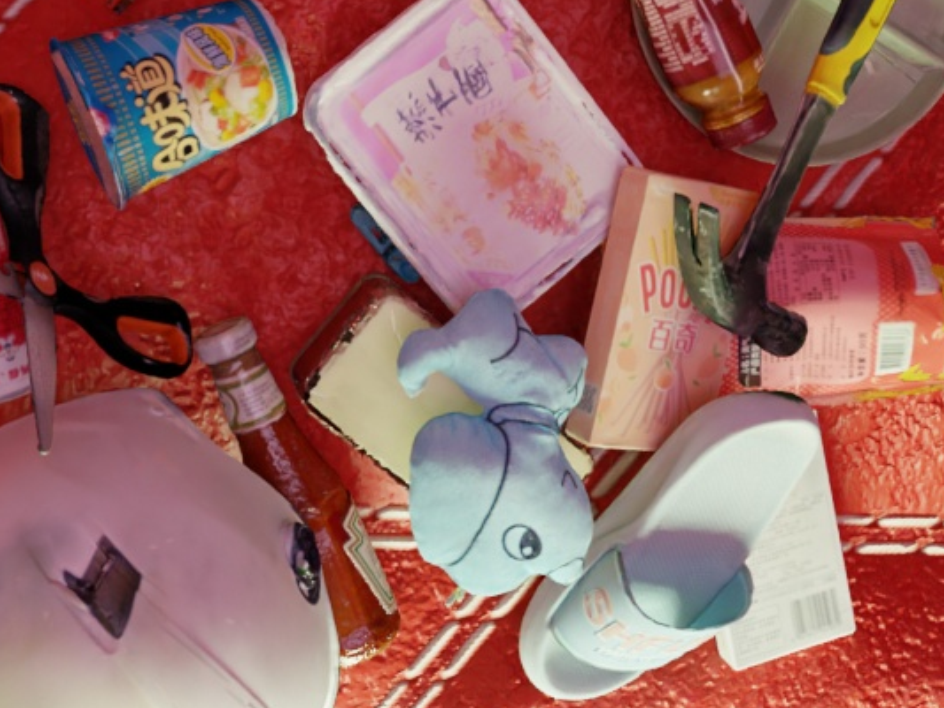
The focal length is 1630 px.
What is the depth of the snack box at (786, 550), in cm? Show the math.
Opposite edges: (818, 429), (854, 631)
Real size ~ 12.7 cm
Apparent size = sqrt((854 - 818)**2 + (631 - 429)**2) = 205 px
Distance = focal length * real size / apparent size = 1630 * 12.7 / 205 = 101.0 cm
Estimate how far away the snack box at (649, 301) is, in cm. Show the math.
Opposite edges: (694, 180), (644, 450)
Real size ~ 15.6 cm
Apparent size = sqrt((694 - 644)**2 + (450 - 180)**2) = 275 px
Distance = focal length * real size / apparent size = 1630 * 15.6 / 275 = 92.5 cm
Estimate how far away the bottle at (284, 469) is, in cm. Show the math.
Opposite edges: (219, 323), (381, 651)
Real size ~ 20.6 cm
Apparent size = sqrt((381 - 219)**2 + (651 - 323)**2) = 366 px
Distance = focal length * real size / apparent size = 1630 * 20.6 / 366 = 91.7 cm
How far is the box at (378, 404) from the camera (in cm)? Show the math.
Opposite edges: (345, 301), (480, 412)
Real size ~ 9.9 cm
Apparent size = sqrt((480 - 345)**2 + (412 - 301)**2) = 175 px
Distance = focal length * real size / apparent size = 1630 * 9.9 / 175 = 92.2 cm
